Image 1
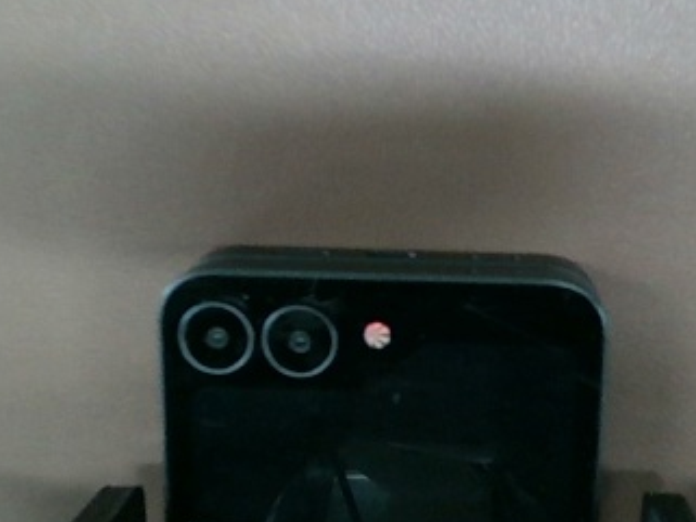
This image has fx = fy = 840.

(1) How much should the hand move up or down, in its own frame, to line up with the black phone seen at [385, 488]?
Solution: up by 0.018 m
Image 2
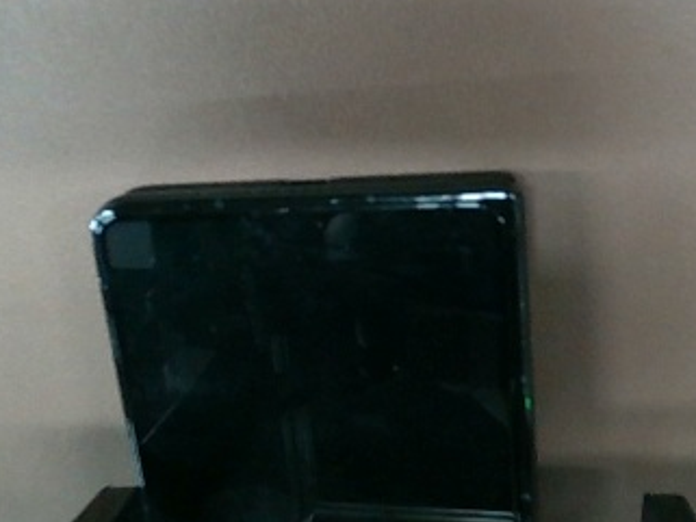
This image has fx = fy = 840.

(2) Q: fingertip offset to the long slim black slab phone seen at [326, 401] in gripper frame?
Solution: left by 0.010 m; up by 0.031 m; back by 0.025 m
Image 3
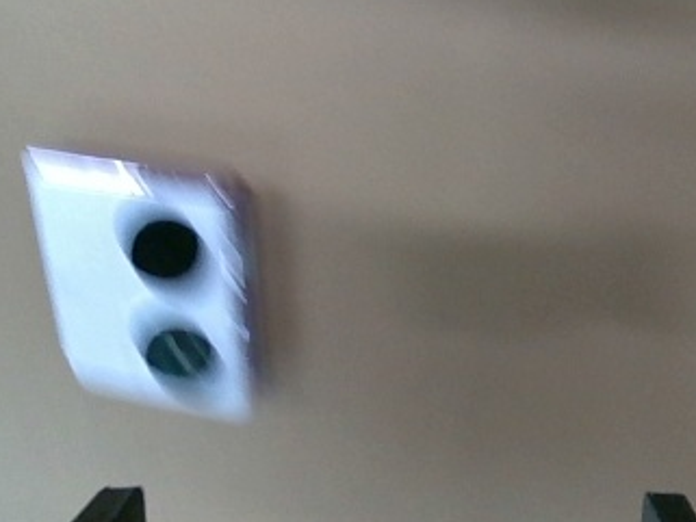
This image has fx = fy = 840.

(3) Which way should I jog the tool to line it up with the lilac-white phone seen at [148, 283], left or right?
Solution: left
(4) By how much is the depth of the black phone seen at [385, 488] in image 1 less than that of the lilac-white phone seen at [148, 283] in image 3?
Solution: 0.149 m
